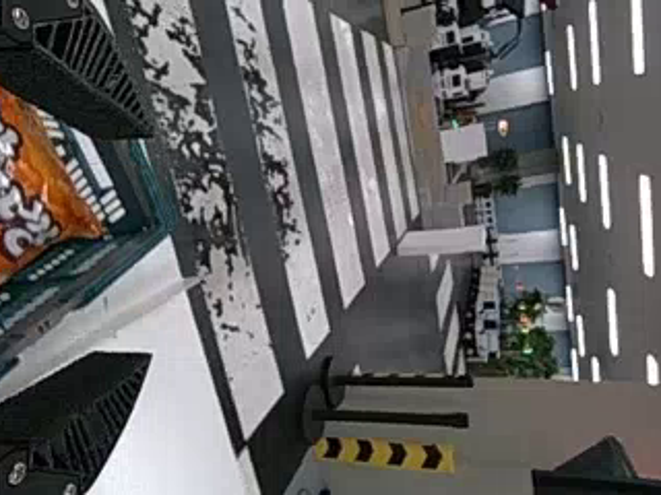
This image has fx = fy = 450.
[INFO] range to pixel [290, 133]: 2.692m
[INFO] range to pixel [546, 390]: 2.721m
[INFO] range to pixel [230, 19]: 2.223m
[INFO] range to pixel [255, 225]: 2.224m
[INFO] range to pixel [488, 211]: 13.240m
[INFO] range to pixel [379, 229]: 4.151m
